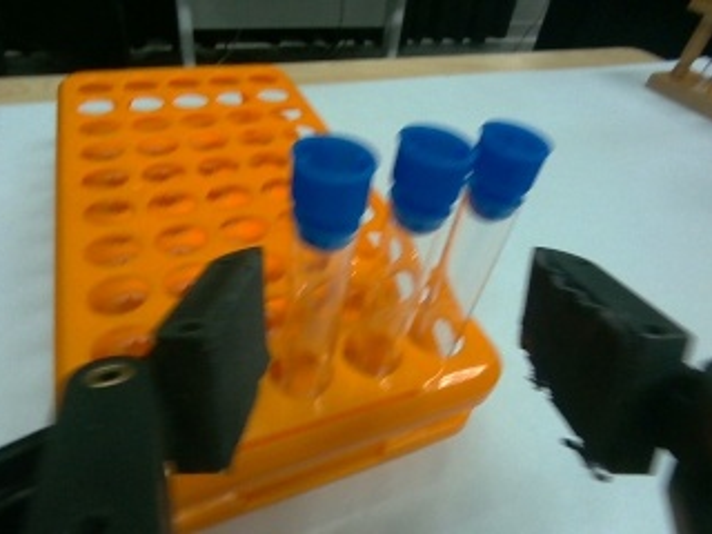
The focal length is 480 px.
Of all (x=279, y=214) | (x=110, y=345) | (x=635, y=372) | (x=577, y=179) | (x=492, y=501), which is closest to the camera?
(x=635, y=372)

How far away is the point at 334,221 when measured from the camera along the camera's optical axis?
9.3 centimetres

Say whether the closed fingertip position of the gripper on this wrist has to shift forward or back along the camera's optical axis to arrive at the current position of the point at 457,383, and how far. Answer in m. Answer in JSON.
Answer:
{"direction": "forward", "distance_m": 0.032}

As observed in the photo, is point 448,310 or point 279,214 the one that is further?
point 279,214

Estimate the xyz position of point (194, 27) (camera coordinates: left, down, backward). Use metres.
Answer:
(0.529, -0.785, -1.575)

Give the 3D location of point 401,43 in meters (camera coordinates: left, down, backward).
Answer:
(-0.222, -1.094, -2.361)

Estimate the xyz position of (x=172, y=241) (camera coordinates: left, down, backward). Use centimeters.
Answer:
(6.7, -0.9, -17.5)

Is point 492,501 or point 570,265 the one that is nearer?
point 570,265

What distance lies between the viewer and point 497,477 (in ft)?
0.570

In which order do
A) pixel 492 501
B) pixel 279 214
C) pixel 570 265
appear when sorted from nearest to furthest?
pixel 570 265, pixel 492 501, pixel 279 214

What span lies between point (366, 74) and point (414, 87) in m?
0.084

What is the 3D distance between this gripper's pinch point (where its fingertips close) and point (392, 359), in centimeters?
3.2

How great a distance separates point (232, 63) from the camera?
1.937 metres

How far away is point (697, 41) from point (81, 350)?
589 mm

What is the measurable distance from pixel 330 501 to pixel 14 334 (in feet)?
0.468

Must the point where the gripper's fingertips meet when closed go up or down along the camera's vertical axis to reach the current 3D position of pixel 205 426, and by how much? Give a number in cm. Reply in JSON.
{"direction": "down", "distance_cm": 1.7}

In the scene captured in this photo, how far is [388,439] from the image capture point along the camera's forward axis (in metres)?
0.147

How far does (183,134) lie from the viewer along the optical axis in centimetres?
22.9

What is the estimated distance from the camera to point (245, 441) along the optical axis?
0.122 m

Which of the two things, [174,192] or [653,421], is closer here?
[653,421]

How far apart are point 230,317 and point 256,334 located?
1.4 centimetres

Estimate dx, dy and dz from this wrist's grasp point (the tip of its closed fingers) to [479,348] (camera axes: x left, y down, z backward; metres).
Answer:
(-0.031, 0.018, -0.040)

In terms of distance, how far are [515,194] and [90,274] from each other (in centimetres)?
13.3

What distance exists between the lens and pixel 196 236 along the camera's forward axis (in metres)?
0.179

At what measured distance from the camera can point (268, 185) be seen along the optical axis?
209mm

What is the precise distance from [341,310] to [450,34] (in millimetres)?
2685

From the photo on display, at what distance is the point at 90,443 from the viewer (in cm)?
5.7
